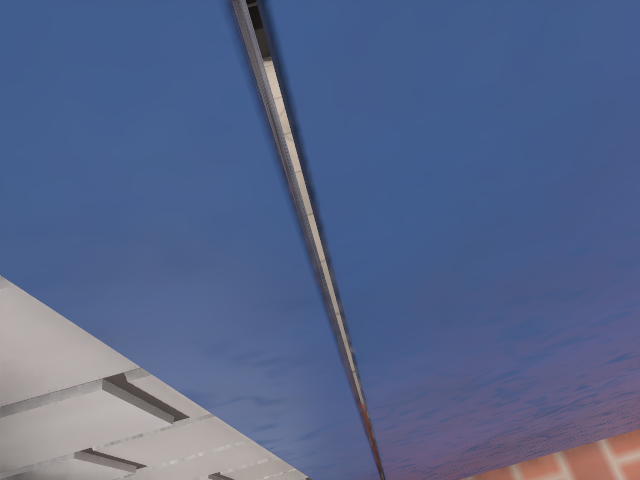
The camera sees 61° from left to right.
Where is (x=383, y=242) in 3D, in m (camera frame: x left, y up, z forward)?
(-0.023, -0.001, 0.198)

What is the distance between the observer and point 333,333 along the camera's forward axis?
26.6 centimetres

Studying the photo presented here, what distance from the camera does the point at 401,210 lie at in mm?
182

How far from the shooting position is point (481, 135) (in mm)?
156

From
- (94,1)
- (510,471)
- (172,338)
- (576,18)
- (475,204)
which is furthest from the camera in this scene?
(510,471)

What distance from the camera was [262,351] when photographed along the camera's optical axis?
0.258m

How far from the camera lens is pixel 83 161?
0.125m

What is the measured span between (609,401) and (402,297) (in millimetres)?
682

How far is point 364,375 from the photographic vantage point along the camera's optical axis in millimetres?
345

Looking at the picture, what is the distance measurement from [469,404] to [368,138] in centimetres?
44.4

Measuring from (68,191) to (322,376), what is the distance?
21.7 cm

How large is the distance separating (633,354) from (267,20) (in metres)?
0.525

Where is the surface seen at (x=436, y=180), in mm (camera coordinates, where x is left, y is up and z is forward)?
(-37, 19, 171)

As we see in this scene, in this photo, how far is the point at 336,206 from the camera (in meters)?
0.170

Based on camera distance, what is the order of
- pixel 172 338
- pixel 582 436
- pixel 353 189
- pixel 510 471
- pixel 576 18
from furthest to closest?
pixel 510 471, pixel 582 436, pixel 172 338, pixel 353 189, pixel 576 18

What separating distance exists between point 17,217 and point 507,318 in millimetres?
263

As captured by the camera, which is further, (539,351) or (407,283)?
(539,351)

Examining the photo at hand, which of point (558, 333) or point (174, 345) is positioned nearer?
point (174, 345)

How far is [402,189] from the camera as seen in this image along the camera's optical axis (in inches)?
6.72

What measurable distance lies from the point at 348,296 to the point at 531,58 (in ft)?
0.416

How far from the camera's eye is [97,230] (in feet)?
0.485

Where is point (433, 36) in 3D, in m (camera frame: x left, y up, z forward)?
(-0.025, 0.046, 0.121)

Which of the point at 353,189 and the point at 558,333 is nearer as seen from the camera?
the point at 353,189
